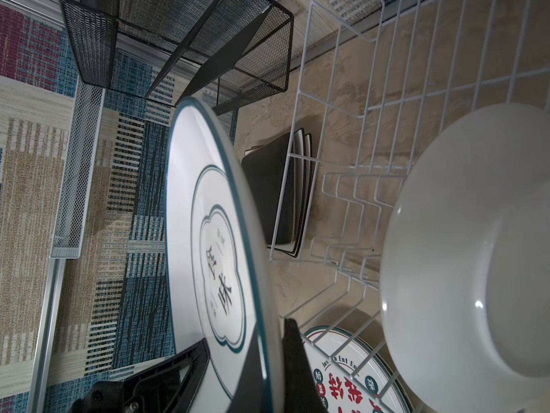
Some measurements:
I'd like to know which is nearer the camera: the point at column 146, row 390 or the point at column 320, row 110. The point at column 146, row 390.
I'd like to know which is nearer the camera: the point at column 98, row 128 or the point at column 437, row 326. The point at column 437, row 326.
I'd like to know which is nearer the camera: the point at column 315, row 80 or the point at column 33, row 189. The point at column 315, row 80.
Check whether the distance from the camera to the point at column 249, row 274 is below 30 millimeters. No.
